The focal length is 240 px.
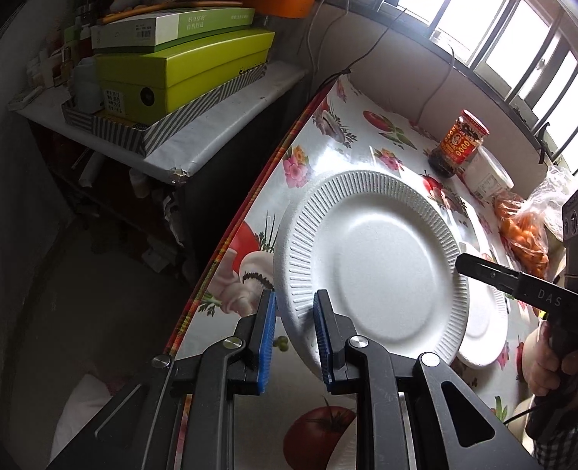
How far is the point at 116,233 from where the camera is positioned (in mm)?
713

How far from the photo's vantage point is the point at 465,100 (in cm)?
40.1

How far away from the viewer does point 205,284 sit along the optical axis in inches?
6.24

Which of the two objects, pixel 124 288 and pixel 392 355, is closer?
pixel 392 355

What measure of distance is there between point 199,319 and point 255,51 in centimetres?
39.9

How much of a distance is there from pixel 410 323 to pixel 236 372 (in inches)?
5.12

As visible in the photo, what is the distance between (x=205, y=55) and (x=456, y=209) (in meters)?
0.441

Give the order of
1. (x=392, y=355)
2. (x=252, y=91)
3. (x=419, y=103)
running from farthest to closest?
(x=419, y=103)
(x=252, y=91)
(x=392, y=355)

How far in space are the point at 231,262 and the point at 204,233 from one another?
0.945 ft

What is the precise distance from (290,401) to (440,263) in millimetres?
164

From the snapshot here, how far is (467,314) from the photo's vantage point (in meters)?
0.144

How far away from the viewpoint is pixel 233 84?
1.009ft

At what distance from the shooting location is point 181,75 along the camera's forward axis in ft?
0.640

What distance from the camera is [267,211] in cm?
20.7

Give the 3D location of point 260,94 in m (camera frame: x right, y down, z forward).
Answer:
(-0.050, -0.242, 0.353)

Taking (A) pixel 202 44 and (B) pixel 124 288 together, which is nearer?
(A) pixel 202 44

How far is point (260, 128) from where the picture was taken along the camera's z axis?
40.8 cm

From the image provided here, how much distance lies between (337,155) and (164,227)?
1.320 feet

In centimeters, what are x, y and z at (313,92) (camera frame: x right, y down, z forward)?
(6.3, -37.1, 53.3)

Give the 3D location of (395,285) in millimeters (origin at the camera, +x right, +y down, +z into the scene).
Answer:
(76, 36, 153)

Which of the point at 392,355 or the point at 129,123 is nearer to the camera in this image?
the point at 392,355

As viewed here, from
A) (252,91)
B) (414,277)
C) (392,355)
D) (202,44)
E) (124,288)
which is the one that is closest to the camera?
(392,355)

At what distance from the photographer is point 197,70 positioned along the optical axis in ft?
0.702
